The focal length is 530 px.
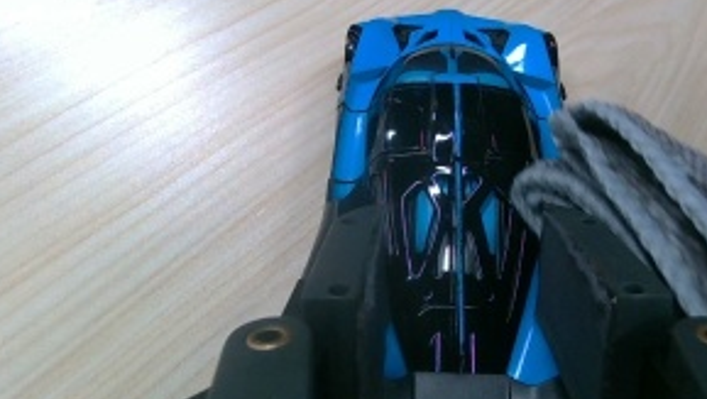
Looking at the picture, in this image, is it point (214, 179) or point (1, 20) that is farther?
point (1, 20)

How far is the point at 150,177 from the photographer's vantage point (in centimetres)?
17.2

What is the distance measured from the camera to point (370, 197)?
0.360ft

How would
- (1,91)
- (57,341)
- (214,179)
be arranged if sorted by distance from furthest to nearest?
(1,91) > (214,179) > (57,341)

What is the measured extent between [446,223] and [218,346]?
0.071m

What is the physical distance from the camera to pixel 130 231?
159 millimetres

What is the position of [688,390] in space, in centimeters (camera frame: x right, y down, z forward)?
(3.9, 2.2, 5.6)

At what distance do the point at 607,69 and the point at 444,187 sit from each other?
0.129 metres

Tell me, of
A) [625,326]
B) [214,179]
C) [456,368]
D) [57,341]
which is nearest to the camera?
[625,326]

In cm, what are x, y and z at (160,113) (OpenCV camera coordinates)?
(-6.5, -2.9, 18.9)

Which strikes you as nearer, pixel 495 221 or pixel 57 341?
pixel 495 221

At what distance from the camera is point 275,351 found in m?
0.067

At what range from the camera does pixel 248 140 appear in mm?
179

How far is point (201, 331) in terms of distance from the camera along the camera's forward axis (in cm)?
13.8

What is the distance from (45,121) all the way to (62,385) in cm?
9.7

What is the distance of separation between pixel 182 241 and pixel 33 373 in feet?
0.152

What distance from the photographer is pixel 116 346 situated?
13.7cm

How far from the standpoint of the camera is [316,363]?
6.7cm

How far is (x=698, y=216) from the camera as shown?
8.3cm

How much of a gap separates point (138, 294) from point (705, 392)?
0.133 metres

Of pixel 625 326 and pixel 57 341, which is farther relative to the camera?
pixel 57 341

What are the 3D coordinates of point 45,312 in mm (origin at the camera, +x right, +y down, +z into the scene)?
(-79, 29, 145)

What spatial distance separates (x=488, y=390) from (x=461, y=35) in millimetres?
116
